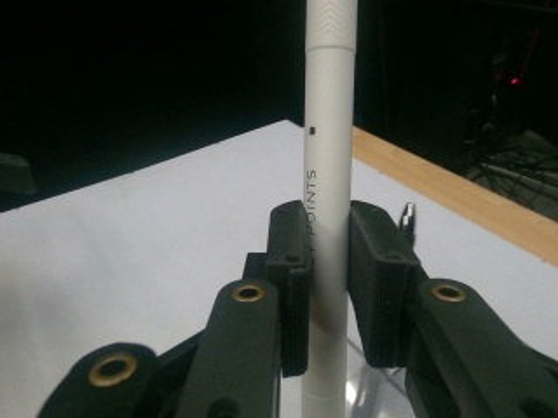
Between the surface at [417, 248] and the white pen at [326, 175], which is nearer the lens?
the white pen at [326, 175]

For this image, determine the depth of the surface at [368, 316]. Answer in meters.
0.076 m

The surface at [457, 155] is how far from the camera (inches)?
65.0 in

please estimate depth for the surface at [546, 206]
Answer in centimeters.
156.9 cm

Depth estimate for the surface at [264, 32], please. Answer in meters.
0.732 m

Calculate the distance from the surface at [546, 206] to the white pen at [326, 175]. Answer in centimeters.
186.1 cm

